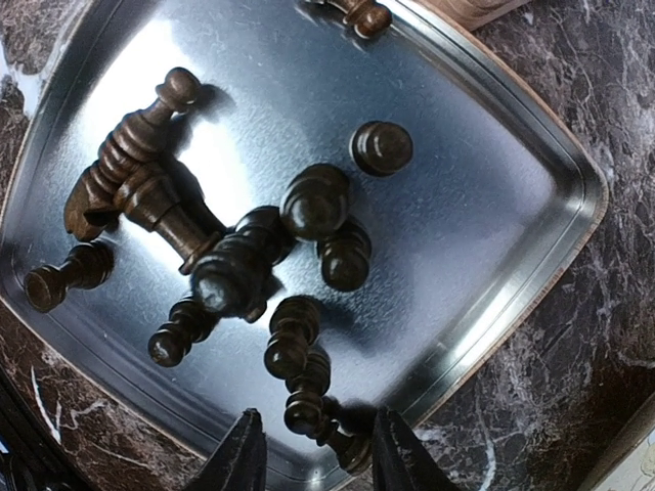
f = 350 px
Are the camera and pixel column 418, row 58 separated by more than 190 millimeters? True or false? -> False.
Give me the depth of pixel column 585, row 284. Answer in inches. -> 4.1 inches.
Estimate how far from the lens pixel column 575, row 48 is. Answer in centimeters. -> 8.3 centimeters.
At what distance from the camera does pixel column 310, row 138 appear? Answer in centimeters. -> 9.7 centimeters.
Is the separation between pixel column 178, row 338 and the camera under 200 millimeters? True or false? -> True.
